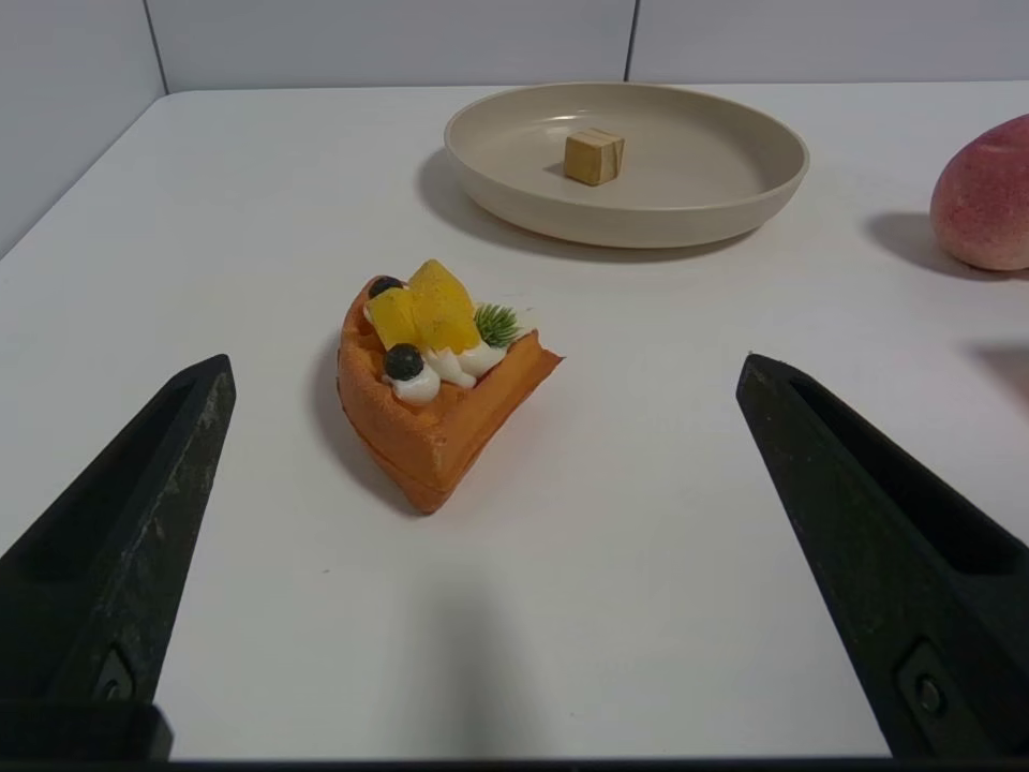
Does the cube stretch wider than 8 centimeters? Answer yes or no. no
